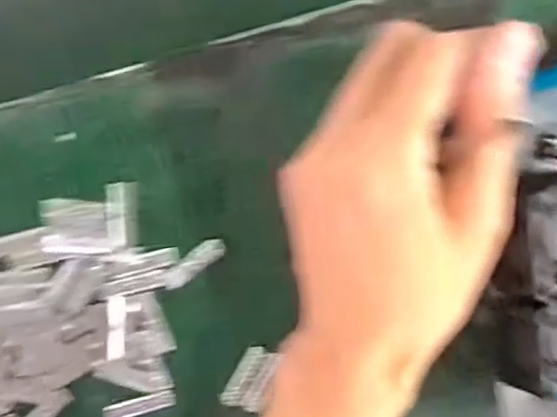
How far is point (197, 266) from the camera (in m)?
0.316
